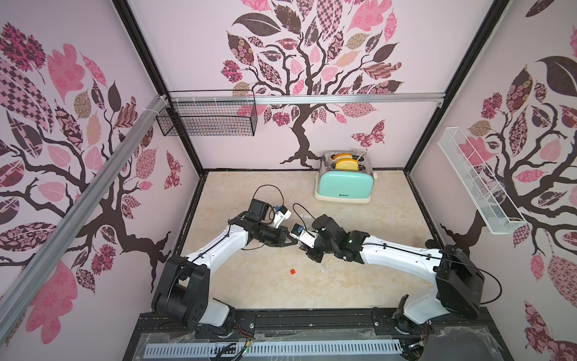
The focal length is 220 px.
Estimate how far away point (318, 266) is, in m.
0.89
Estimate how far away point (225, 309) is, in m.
0.63
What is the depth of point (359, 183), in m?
0.99
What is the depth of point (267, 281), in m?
0.85
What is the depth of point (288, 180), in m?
1.20
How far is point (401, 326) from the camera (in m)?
0.66
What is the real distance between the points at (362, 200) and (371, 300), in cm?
45.4
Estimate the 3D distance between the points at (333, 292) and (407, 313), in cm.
27.0
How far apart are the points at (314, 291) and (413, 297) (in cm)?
34.4
